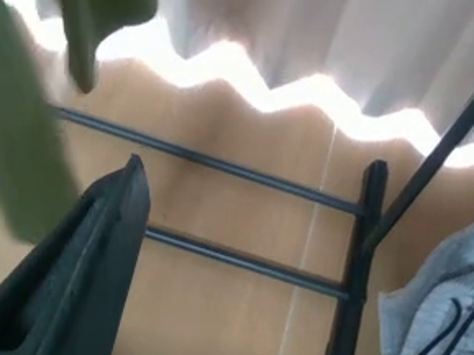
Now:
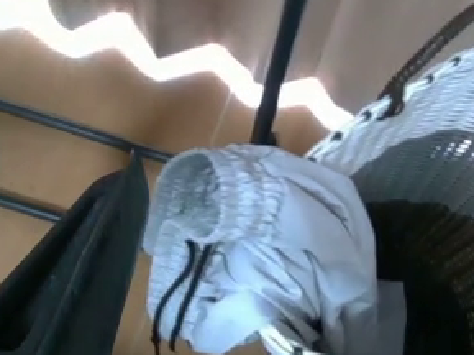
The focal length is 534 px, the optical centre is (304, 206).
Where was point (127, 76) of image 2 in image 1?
[234, 107]
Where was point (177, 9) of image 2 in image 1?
[296, 43]
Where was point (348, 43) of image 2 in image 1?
[455, 79]
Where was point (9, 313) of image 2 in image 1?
on the gripper
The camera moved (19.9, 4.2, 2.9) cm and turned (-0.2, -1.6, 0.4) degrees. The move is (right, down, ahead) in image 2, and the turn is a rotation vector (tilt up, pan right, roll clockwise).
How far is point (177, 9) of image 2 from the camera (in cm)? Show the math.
Match in image 1: (296, 43)
Lens distortion: small
With the camera's turn undone = (296, 43) rotated by (0.2, 1.6, -0.4) degrees = (310, 41)
Disparity in x = 310 − 177 = 133 px
Pixels from centre = 310 − 304 = 6 px
Depth = (focal length × move right − pixels from centre × move ahead) ÷ disparity = (534 × 19.9 − 6 × 2.9) ÷ 133 = (10626.6 − 17.4) ÷ 133 = 10609.2 ÷ 133 = 79.8 cm
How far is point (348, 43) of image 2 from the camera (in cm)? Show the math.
Match in image 1: (455, 79)
Lens distortion: small
With the camera's turn undone = (455, 79) rotated by (0.2, 1.6, -0.4) degrees = (470, 75)
Disparity in x = 470 − 348 = 122 px
Pixels from centre = 470 − 304 = 166 px
Depth = (focal length × move right − pixels from centre × move ahead) ÷ disparity = (534 × 19.9 − 166 × 2.9) ÷ 122 = (10626.6 − 481.4) ÷ 122 = 10145.2 ÷ 122 = 83.2 cm
